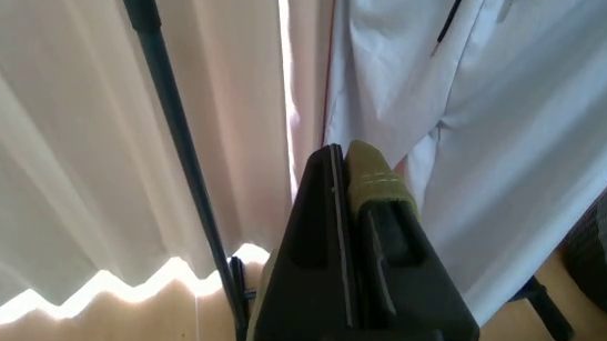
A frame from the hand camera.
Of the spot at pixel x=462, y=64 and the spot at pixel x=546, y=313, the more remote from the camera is the spot at pixel x=546, y=313.
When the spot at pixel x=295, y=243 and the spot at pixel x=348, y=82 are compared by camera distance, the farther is the spot at pixel x=348, y=82.
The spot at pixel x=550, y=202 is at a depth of 33.1 centimeters.
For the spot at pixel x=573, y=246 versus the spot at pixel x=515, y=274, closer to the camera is the spot at pixel x=515, y=274.
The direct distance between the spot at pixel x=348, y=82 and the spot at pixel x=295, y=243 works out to 54.8 centimeters.
